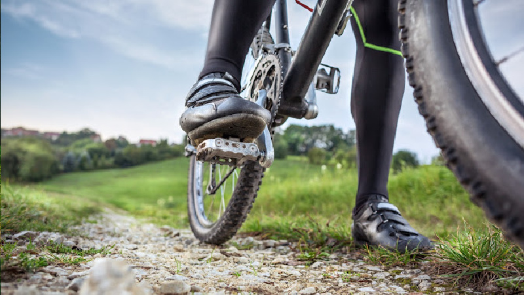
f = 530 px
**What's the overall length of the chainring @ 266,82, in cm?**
14.0 centimeters.

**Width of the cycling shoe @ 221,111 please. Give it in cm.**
10.5 centimeters.

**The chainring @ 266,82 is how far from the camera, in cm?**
98.1 centimeters.

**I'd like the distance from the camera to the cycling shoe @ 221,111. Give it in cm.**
82.6 centimeters.

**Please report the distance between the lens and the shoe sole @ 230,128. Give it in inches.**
33.3 inches.

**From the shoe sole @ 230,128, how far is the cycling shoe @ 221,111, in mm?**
35 millimeters.

